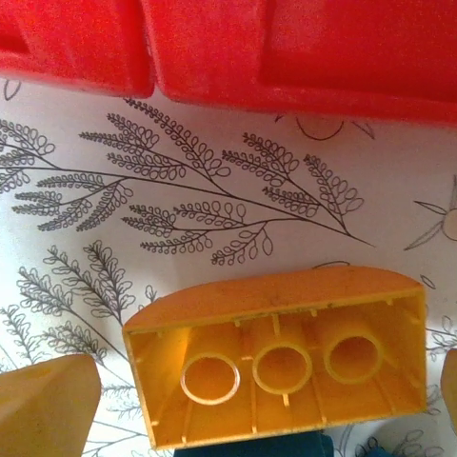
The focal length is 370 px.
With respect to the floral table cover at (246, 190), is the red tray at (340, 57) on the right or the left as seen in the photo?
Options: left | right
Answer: right
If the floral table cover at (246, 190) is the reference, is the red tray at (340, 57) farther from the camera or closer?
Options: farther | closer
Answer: closer
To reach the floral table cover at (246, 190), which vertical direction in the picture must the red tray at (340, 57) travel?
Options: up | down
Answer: down
